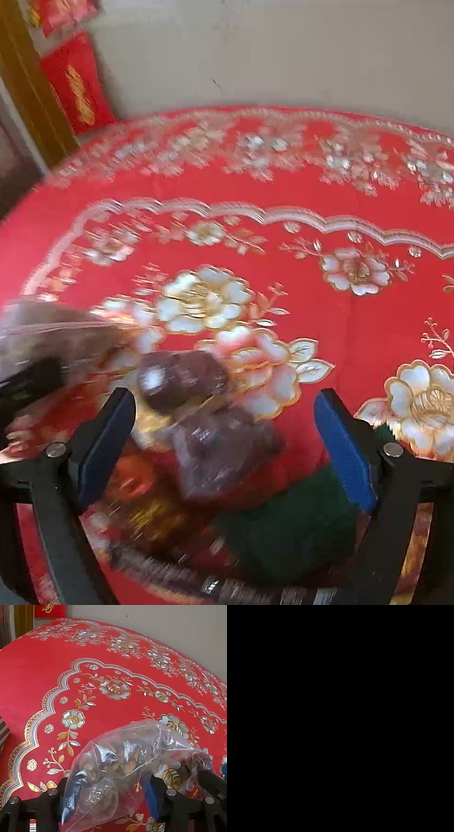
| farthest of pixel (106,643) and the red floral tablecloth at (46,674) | pixel (106,643) |
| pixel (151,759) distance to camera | 85 millimeters |
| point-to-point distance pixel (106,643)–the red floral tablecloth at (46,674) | 179 millimeters |
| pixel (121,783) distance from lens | 76 millimeters |
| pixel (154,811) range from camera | 61 millimeters |
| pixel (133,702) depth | 194 millimeters |
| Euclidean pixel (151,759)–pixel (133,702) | 119 millimeters |
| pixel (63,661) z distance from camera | 214 millimeters |
